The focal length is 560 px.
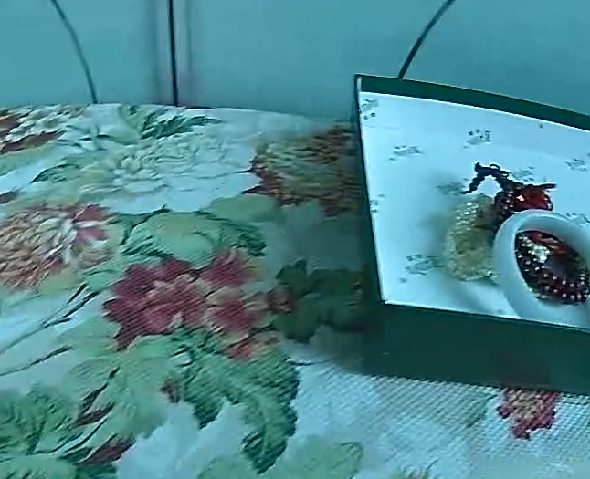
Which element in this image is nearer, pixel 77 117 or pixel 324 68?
pixel 77 117

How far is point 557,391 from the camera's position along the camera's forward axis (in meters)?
0.195

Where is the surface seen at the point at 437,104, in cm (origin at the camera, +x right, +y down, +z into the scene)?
(9.1, -8.9, 34.7)

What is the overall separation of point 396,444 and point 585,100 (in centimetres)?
32.6

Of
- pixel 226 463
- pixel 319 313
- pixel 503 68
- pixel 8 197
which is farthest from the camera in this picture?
pixel 503 68

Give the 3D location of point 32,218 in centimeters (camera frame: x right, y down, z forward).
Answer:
(-13.1, -1.5, 26.1)

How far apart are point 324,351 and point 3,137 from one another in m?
0.272

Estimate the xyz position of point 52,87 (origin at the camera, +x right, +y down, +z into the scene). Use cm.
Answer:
(-19.2, -13.2, 41.5)

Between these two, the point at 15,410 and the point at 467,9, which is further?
the point at 467,9

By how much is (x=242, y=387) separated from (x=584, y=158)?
299 mm

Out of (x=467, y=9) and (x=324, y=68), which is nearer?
(x=467, y=9)

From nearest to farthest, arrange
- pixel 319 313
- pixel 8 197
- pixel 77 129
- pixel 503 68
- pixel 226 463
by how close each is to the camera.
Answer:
1. pixel 226 463
2. pixel 319 313
3. pixel 8 197
4. pixel 77 129
5. pixel 503 68

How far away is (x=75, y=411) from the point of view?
175 mm

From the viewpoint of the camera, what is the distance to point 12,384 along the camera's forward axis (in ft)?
0.598

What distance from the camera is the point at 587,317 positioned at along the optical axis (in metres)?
0.231

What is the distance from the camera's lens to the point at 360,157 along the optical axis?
0.843 ft

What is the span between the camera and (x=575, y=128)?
0.345 meters

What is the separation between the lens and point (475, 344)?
18.1 cm

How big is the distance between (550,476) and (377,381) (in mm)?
72

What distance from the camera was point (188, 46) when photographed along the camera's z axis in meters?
0.391

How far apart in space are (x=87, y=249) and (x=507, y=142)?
27.0cm

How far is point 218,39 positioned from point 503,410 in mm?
314

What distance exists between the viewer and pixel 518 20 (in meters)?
0.351
